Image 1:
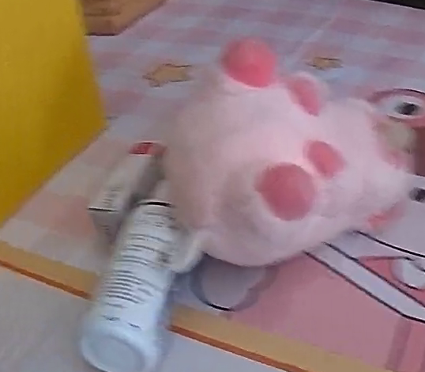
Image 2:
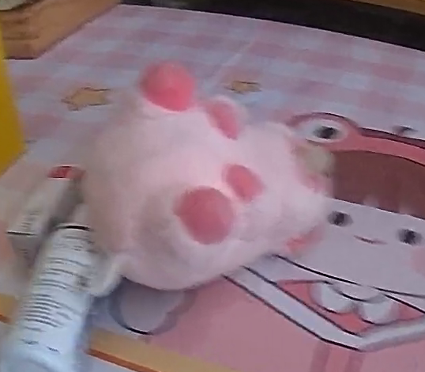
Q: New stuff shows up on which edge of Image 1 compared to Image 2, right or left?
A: left
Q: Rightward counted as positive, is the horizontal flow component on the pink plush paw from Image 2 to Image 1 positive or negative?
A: positive
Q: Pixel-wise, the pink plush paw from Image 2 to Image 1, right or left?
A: right
